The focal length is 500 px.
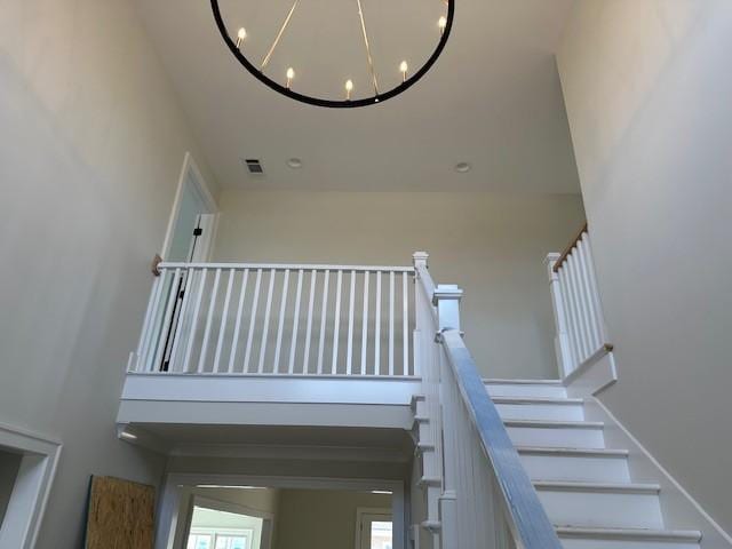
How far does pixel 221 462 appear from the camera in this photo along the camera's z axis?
457cm

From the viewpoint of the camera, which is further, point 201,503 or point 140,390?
point 201,503

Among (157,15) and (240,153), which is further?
(240,153)

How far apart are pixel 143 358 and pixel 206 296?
60.5 inches

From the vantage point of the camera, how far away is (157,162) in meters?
4.15

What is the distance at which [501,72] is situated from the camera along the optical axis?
414 cm

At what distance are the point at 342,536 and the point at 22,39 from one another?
274 inches

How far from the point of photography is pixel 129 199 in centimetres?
368

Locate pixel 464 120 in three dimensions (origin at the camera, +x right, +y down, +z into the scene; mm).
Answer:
(925, -1438, 4676)

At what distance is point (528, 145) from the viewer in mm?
4988

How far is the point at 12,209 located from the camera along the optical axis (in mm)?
2451

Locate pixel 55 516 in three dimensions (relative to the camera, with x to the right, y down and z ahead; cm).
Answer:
(-179, 139, 288)

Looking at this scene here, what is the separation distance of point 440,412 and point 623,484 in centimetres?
99

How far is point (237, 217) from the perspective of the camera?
5.76 metres

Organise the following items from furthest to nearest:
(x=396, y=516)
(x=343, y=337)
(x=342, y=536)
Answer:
(x=342, y=536), (x=343, y=337), (x=396, y=516)

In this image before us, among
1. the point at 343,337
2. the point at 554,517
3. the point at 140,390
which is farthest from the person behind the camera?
the point at 343,337

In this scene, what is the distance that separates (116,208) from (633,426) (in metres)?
3.50

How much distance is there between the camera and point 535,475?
2592 mm

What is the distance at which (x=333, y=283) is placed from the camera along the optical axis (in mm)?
5453

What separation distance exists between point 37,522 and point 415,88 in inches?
157

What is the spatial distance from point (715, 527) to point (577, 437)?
37.0 inches

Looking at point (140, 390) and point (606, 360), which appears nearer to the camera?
point (606, 360)

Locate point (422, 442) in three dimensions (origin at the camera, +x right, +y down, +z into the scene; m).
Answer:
(0.29, 0.86, 2.57)
